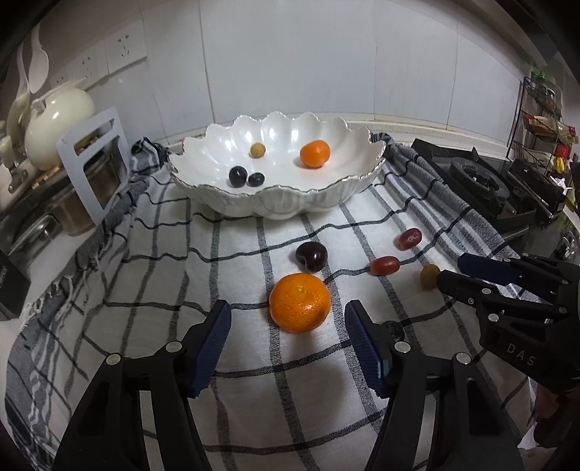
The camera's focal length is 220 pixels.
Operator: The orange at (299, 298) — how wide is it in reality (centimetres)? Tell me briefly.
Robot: Close to 4.3 cm.
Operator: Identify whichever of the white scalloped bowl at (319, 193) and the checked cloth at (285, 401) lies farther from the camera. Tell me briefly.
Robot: The white scalloped bowl lies farther out.
